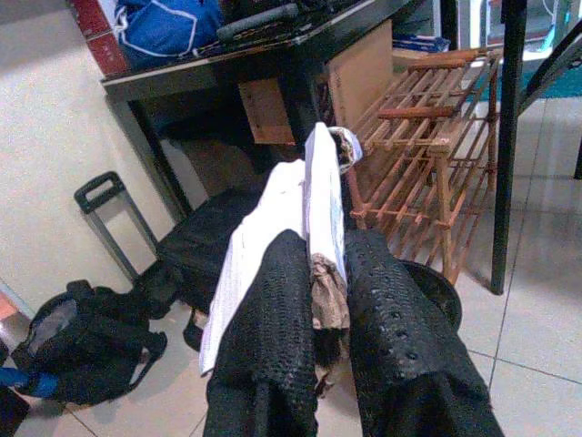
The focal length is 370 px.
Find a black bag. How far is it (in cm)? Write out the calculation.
Pixel: (89, 336)
Opposite edges: (29, 330), (153, 363)
Size in pixels = sqrt((153 - 29)^2 + (363 - 330)^2) = 128 px
Real size: about 33.4 cm
Depth = focal length * real size / size in pixels = 370 * 33.4 / 128 = 96.5 cm
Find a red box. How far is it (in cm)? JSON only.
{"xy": [105, 50], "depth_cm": 109.7}
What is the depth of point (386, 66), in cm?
115.7
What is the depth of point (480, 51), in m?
1.022
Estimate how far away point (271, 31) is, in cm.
85.3
